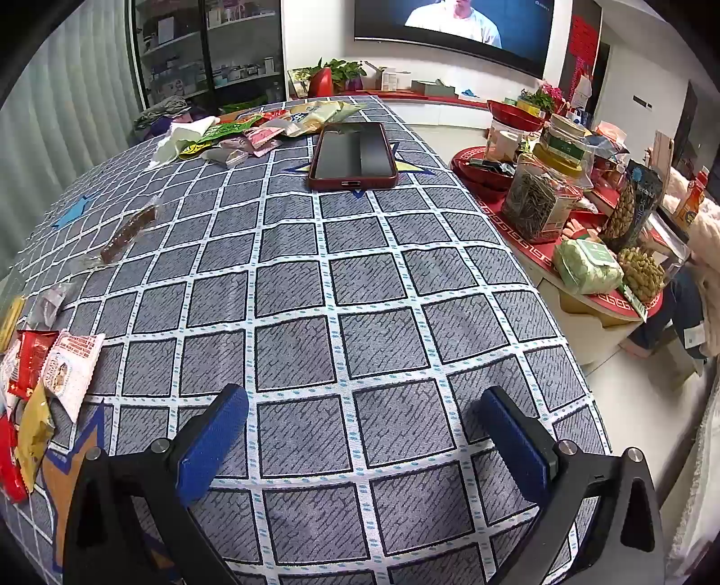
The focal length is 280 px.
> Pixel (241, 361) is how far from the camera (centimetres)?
about 12.0 cm
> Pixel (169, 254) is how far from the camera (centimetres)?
about 16.3 cm
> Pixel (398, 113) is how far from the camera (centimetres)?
about 155.9 cm
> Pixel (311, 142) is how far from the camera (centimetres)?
about 27.6 cm
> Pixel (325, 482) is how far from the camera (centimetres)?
about 9.1 cm
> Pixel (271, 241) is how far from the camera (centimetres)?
about 16.8 cm
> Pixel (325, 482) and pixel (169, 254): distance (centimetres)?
about 17.9 cm
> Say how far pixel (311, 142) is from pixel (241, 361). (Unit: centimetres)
about 26.6 cm
